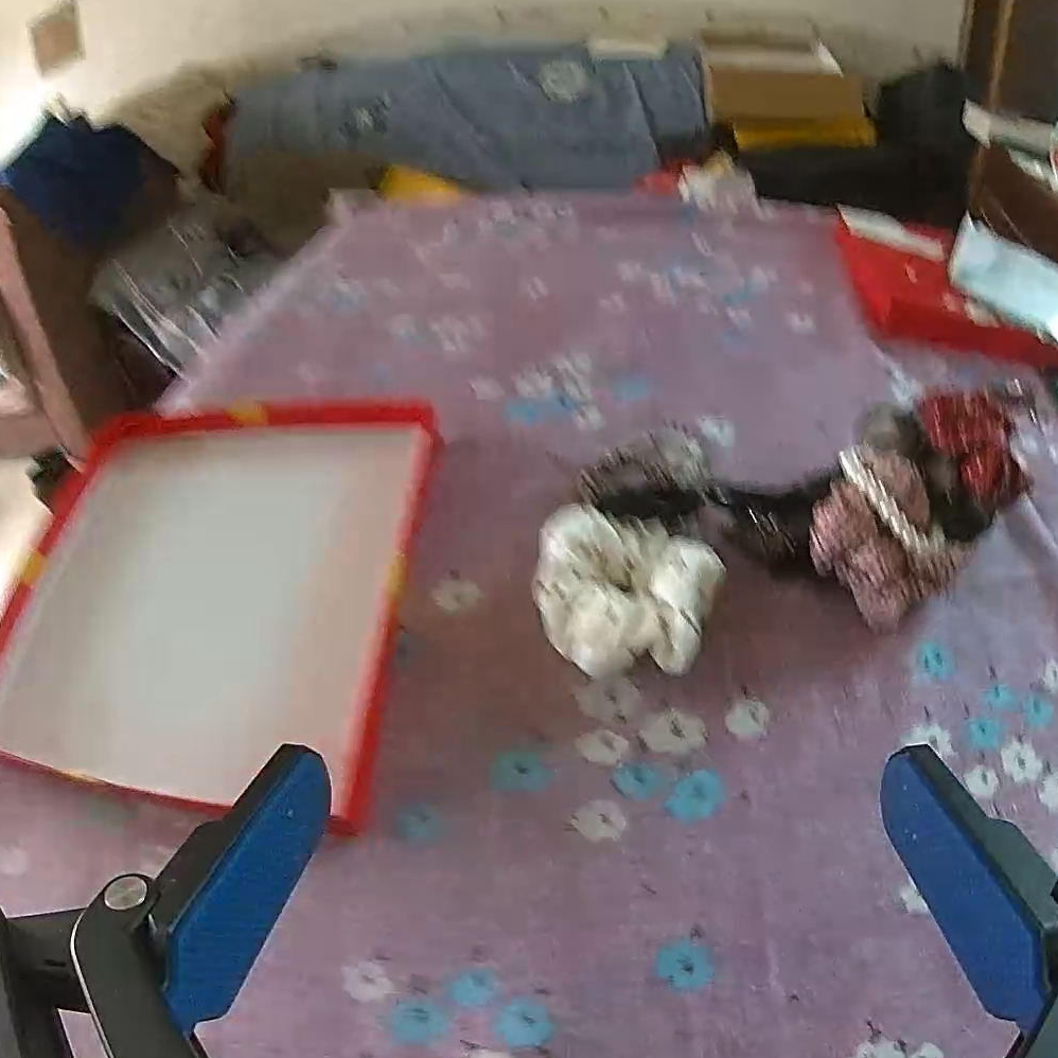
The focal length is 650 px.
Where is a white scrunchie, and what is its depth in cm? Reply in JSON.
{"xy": [622, 599], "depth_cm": 29.1}
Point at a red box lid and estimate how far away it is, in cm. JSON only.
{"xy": [931, 300], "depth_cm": 50.0}
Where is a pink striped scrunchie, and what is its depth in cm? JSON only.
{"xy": [870, 548], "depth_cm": 29.8}
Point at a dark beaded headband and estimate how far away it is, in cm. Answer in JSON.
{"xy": [642, 478], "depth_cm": 38.7}
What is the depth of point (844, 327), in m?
0.519
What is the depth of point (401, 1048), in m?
0.187
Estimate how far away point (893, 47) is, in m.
1.277
